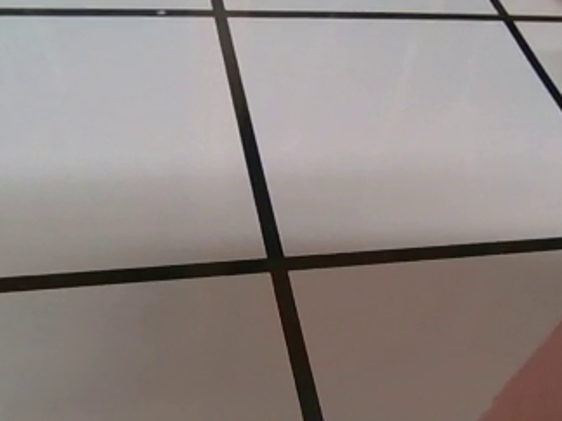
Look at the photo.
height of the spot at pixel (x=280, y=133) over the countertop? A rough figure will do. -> 0 centimetres
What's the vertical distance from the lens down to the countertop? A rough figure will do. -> 12 centimetres
